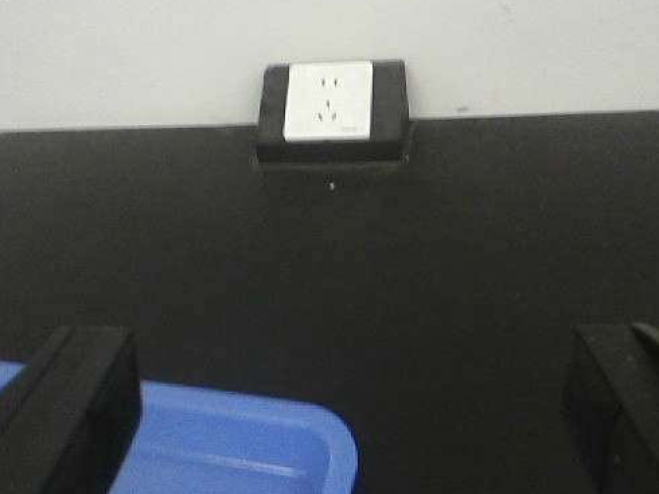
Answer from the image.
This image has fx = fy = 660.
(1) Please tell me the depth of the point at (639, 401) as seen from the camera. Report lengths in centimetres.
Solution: 9.0cm.
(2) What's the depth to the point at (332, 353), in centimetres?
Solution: 45.1cm.
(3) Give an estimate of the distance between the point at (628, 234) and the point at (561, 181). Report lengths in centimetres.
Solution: 8.7cm.
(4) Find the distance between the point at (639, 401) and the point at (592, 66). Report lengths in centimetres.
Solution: 61.8cm.
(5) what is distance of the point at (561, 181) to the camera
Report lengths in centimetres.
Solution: 57.5cm.
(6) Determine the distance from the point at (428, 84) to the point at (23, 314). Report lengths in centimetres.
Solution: 42.7cm.
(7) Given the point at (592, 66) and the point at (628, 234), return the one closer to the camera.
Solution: The point at (628, 234).
